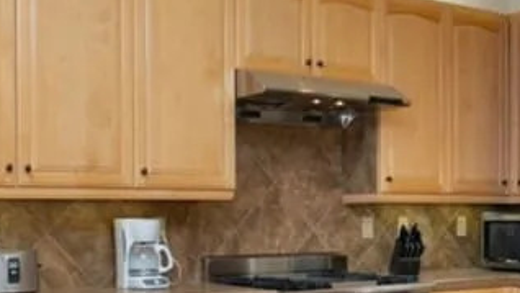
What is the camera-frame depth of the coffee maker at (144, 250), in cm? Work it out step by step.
Opposite edges: (144, 217), (144, 291)
Real size across the view ~ 31.2 cm
Apparent size = 291 - 217 = 74 px
Focal length ~ 850 px
Depth = focal length * real size / apparent size = 850 * 31.2 / 74 = 358.4 cm
